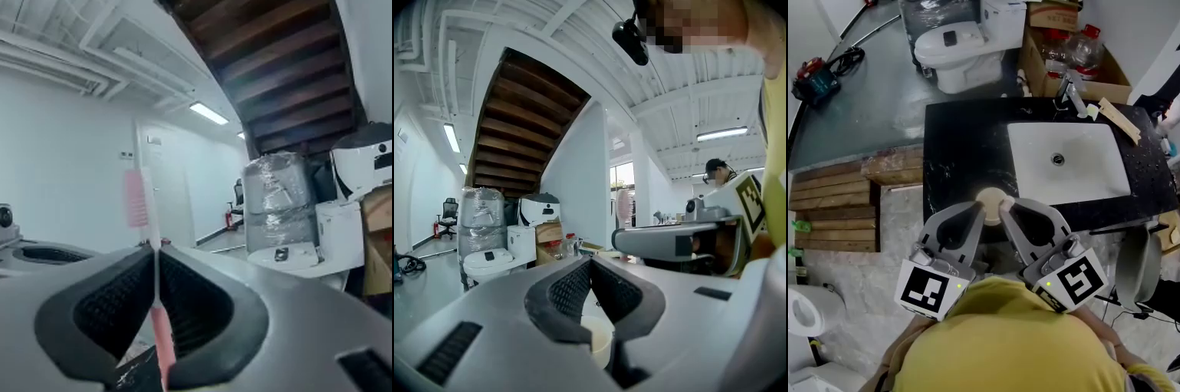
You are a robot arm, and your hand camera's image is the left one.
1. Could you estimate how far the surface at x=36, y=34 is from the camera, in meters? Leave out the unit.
1.004
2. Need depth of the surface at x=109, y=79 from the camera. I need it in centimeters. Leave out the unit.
178.9
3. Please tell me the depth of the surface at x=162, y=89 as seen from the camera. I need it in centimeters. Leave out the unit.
244.6
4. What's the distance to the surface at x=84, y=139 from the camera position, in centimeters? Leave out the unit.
182.1
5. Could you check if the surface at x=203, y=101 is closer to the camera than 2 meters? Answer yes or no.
no
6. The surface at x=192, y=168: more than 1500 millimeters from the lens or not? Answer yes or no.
yes
